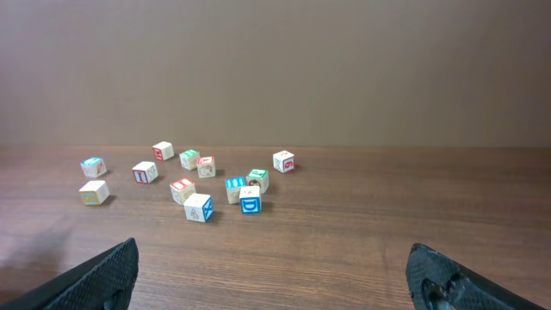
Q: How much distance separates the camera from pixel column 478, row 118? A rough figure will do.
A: About 55 cm from the camera.
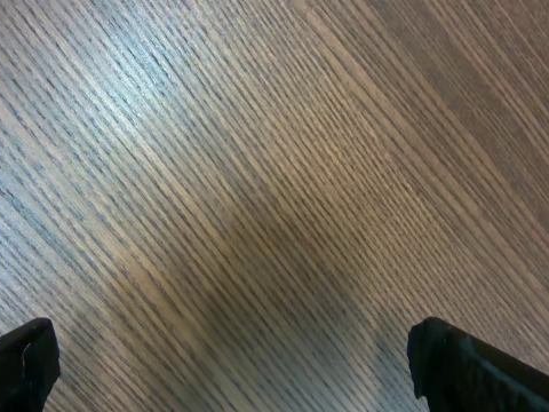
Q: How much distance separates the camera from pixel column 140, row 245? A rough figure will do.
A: About 12 cm from the camera.
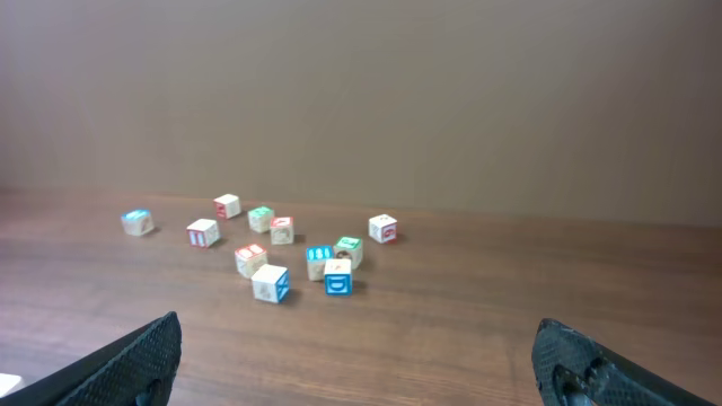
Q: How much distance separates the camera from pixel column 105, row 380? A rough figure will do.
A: About 7 cm from the camera.
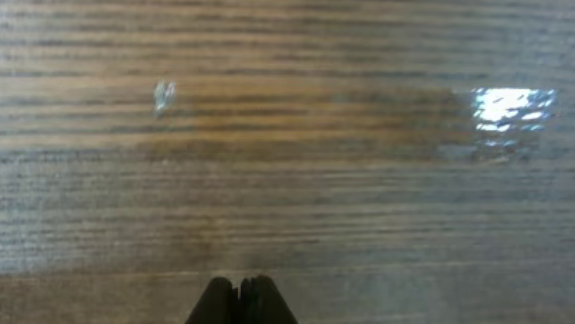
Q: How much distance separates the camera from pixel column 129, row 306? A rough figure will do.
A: About 11 cm from the camera.
